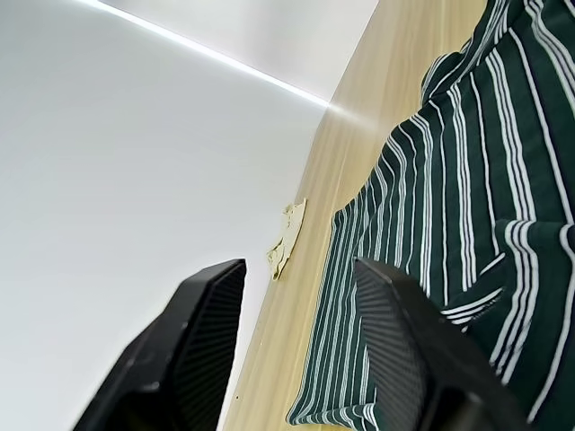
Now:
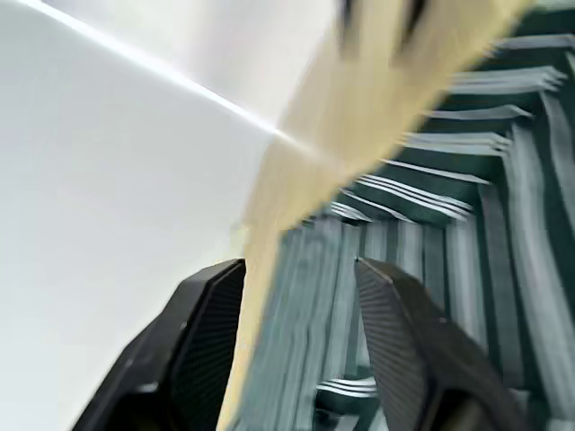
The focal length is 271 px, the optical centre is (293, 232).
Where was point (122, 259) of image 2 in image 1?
[189, 237]
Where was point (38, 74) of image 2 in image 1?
[107, 66]
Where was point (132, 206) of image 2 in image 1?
[196, 187]
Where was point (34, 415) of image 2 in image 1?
hidden
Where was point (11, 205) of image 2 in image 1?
[94, 189]
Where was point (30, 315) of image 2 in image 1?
[115, 287]
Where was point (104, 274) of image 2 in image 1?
[175, 251]
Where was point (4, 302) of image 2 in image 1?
[93, 275]
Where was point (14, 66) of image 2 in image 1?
[86, 59]
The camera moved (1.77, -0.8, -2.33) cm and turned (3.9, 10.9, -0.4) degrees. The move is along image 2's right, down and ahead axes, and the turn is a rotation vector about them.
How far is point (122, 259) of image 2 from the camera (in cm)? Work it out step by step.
Same point in image 1: (189, 237)
Lens distortion: small
Without the rotation = (189, 237) rotated by (-3.9, -10.9, 0.4) degrees = (124, 256)
Disparity in y = 256 − 259 = -3 px, too small to triangulate
Depth by eye ≈ 68.0 cm
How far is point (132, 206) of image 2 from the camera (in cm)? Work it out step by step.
Same point in image 1: (196, 187)
Lens distortion: small
Without the rotation = (196, 187) rotated by (-3.9, -10.9, 0.4) degrees = (134, 202)
Disparity in y = 202 − 206 = -4 px, too small to triangulate
Depth by eye ≈ 73.4 cm
